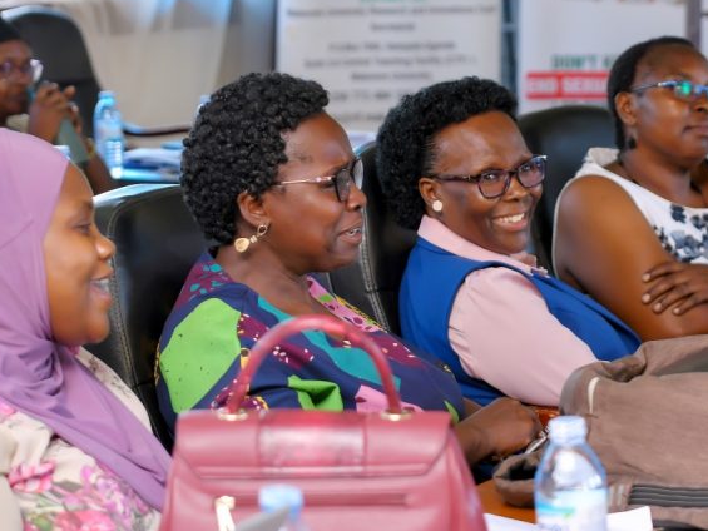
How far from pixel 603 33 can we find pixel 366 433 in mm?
5453

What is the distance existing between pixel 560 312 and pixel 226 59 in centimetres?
440

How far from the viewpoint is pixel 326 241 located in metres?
2.34

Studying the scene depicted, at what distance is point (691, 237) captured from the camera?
3.24m

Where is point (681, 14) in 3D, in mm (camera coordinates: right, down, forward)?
(1360, -1046, 6778)

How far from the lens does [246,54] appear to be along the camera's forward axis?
704 centimetres

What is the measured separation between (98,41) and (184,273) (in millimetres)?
4094

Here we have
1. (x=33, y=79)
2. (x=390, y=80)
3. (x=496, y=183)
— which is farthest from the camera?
(x=390, y=80)

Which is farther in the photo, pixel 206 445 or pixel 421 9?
pixel 421 9

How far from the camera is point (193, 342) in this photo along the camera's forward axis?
216 centimetres

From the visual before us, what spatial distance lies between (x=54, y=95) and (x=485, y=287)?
2.56 meters

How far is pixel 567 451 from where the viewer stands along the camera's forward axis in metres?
1.52

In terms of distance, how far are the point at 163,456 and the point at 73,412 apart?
135mm

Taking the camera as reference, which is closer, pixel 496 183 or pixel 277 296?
pixel 277 296

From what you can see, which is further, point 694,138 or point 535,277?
point 694,138

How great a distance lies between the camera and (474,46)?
6869mm

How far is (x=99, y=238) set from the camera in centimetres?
194

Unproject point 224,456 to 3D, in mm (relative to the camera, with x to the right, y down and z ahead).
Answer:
(-115, 170, 1458)

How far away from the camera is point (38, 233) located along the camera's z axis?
1.87m

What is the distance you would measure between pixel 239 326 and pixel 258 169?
26 cm

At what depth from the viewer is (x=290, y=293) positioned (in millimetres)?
2337

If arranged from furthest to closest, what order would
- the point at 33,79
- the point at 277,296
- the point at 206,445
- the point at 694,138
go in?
the point at 33,79, the point at 694,138, the point at 277,296, the point at 206,445

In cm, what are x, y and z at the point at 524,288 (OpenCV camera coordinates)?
(28, 4, 268)
